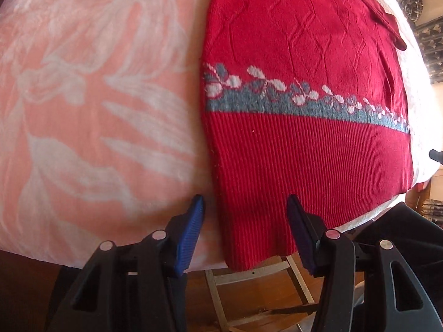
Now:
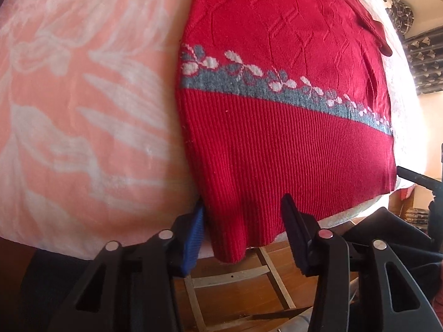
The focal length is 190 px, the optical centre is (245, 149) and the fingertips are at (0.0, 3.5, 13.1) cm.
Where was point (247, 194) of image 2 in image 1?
[273, 210]
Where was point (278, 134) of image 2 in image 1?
[303, 149]
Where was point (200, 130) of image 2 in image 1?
[228, 153]
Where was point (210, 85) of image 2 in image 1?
[236, 105]
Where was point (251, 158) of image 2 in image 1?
[278, 175]
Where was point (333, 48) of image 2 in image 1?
[351, 50]
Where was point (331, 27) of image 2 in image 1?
[348, 28]
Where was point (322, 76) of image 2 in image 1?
[342, 82]
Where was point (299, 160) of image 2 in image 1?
[322, 171]
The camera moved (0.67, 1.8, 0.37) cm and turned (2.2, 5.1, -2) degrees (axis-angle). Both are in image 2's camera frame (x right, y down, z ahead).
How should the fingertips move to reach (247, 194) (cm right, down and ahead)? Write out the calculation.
In image 1: (273, 210)
Lens distortion: small
Corrected for the turn = (273, 210) rotated by (-2.2, -5.1, 2) degrees = (254, 218)
Parallax in y = 218 - 194 = 24 px
Pixels from centre = 218 - 149 = 69 px
Depth = (focal length * move down - pixels from centre * move ahead) / parallax = (190 * 1.8 - 69 * 0.37) / 24 = (342 - 25.53) / 24 = 316.47 / 24 = 13.2 cm
Right of the camera ≈ 0.1 cm
Down from the camera ≈ 3.3 cm
From the fingertips = (right, down, depth) - fingertips = (0.1, 3.3, 13.2) - (0.0, 3.5, 13.1) = (0.1, -0.2, 0.1) cm
Would closing now pinch that exact spot? yes
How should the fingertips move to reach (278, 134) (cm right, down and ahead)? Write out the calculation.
In image 1: (303, 149)
Lens distortion: small
Corrected for the turn = (303, 149) rotated by (-2.2, -5.1, 2) degrees = (285, 158)
Parallax in y = 158 - 134 = 24 px
Pixels from centre = 158 - 149 = 9 px
Depth = (focal length * move down - pixels from centre * move ahead) / parallax = (190 * 1.8 - 9 * 0.37) / 24 = (342 - 3.33) / 24 = 338.67 / 24 = 14.1 cm
Right of the camera = (x - centre x) * depth / focal length = (278 - 245) * 14.1 / 190 = 2.4 cm
Down from the camera = (y - centre y) * depth / focal length = (134 - 149) * 14.1 / 190 = -1.1 cm
From the fingertips = (right, down, depth) - fingertips = (2.4, -1.1, 14.1) - (0.0, 3.5, 13.1) = (2.4, -4.6, 1.0) cm
Would closing now pinch that exact spot? no
